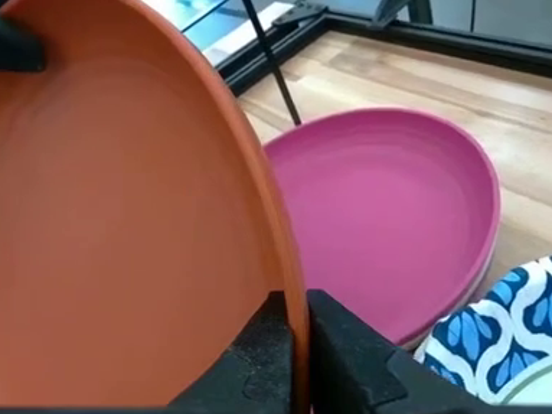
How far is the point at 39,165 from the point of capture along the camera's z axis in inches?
6.53

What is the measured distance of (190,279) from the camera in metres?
0.131

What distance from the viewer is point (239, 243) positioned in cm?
12.0

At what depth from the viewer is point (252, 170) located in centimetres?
9.1

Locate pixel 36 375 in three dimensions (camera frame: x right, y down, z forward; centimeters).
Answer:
(-8.3, 5.9, 15.5)

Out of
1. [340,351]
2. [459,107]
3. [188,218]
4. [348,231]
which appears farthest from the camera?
[459,107]

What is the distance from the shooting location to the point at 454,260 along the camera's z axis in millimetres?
241

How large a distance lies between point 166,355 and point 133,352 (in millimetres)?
14

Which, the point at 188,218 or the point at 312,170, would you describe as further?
the point at 312,170

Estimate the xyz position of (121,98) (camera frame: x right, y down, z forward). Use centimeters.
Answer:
(-4.8, -3.4, 14.4)

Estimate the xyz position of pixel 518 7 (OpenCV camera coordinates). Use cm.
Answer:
(106.1, -87.2, 212.0)

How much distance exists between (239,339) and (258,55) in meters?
0.621

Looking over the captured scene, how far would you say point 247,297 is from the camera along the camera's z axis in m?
0.118

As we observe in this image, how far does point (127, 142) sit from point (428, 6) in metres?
0.572

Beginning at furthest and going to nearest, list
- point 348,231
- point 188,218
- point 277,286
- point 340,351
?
point 348,231, point 188,218, point 277,286, point 340,351

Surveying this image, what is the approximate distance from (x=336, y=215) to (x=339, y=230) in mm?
13

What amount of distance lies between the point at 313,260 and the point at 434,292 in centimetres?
8.1

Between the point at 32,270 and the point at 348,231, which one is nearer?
the point at 32,270

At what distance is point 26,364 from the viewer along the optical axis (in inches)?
6.22

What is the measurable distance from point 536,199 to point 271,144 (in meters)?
0.199

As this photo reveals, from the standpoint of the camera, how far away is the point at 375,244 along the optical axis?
11.04 inches

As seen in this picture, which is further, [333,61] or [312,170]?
[333,61]

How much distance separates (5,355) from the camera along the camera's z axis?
0.163 meters
